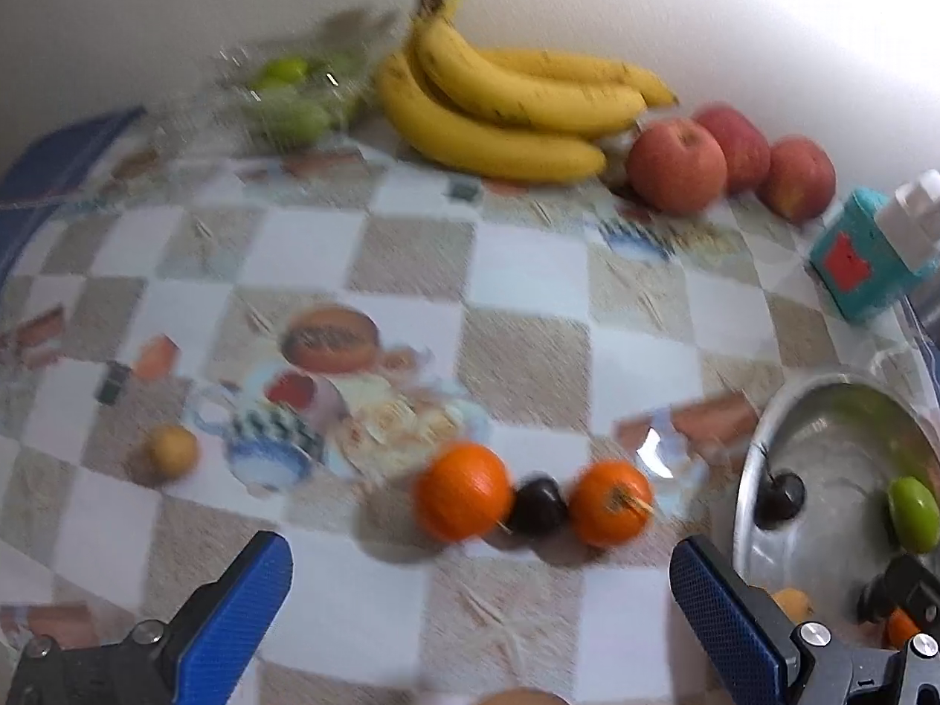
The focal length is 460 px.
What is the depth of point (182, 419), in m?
0.199
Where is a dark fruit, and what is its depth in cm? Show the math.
Location: (541, 509)
Opposite edges: (503, 524), (562, 495)
Apparent size = √((562 − 503)² + (524 − 495)²) = 66 px
Real size ≈ 2.7 cm
Distance = focal length × real size / apparent size = 460 × 2.7 / 66 = 18.8 cm
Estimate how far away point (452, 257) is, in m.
0.251
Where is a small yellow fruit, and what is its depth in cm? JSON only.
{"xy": [173, 449], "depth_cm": 17.1}
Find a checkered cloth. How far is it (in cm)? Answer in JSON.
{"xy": [570, 335], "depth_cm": 23.6}
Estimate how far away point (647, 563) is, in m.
0.193
